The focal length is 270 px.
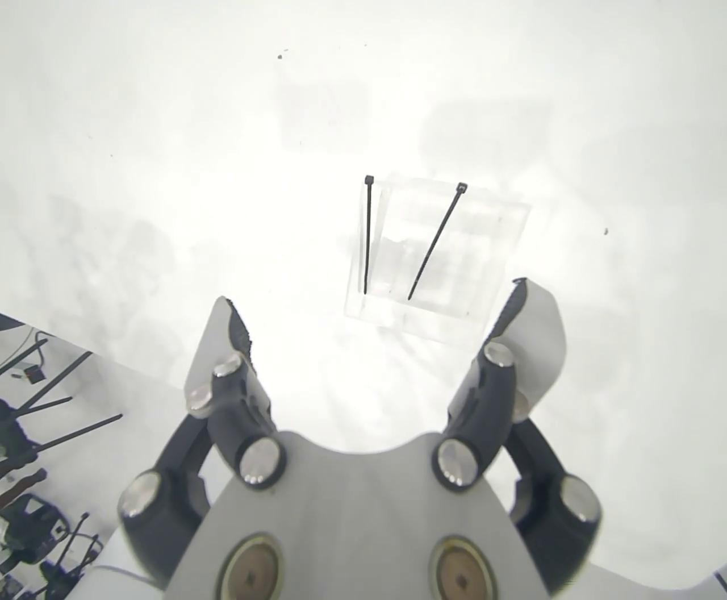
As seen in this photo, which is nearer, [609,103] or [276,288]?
[609,103]

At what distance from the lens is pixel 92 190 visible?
0.855ft

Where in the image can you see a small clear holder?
[488, 256]

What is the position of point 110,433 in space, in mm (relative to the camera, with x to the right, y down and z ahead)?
(-2068, 1179, 2016)

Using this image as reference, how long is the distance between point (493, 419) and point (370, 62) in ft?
0.66

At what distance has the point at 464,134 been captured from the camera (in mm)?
161

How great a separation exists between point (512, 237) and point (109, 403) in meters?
2.71

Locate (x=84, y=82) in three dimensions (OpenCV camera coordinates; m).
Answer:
(-0.252, -0.181, 0.221)

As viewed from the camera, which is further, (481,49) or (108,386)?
(108,386)

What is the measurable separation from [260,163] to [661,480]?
0.41 metres

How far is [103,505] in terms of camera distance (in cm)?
271.8

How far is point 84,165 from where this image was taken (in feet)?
0.83

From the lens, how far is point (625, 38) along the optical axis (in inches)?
5.01

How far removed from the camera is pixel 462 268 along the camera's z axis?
7.48 inches

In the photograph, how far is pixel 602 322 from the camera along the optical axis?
7.00 inches

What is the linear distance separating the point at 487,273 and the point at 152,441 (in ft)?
8.81

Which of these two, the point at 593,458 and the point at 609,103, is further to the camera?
the point at 593,458

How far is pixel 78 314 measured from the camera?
1.121ft
